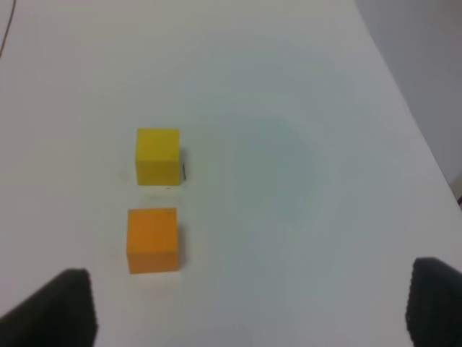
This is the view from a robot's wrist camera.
Input: Suppose the image is cut in two down the middle and only the right piece is saved. Is the orange cube at (x=151, y=233) in the saved piece?
A: no B: yes
Output: A
Input: Trimming the image from the top edge downward, which of the orange cube at (x=151, y=233) or the yellow cube at (x=157, y=144) stays visible longer?
A: the orange cube B: the yellow cube
Output: A
